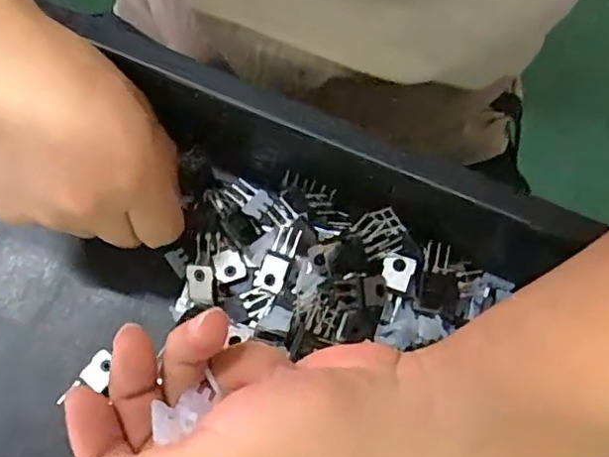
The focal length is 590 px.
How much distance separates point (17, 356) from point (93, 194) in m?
0.113

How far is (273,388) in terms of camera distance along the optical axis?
0.179 m

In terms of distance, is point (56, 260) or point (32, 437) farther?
point (56, 260)

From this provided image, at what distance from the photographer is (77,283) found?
1.029ft

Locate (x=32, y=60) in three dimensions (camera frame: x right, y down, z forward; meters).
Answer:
(-0.110, -0.068, 0.239)

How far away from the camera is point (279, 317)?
0.295 metres

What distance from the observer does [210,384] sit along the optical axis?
231 mm

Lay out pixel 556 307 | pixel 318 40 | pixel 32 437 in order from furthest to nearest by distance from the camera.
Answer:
pixel 318 40
pixel 32 437
pixel 556 307

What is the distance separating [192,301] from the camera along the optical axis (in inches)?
11.96

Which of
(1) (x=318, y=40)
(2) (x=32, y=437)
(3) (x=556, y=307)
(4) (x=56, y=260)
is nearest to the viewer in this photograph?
(3) (x=556, y=307)

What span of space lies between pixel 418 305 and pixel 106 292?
0.164 m

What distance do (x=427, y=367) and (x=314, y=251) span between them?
0.107m

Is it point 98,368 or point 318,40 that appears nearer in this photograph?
point 98,368

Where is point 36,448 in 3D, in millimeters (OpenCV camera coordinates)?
(-133, 109, 283)

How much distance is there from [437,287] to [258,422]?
153 mm

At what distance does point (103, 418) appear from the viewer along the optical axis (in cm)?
21.4

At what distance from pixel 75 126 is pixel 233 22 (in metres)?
0.163

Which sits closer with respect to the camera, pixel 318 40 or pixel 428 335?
pixel 428 335

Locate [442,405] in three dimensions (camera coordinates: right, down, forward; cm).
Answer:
(4.1, 5.3, 17.8)

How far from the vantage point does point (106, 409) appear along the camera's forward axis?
0.216 m

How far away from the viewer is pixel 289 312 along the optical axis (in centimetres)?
29.6

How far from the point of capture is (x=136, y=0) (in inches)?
19.55

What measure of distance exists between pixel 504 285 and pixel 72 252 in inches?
9.17
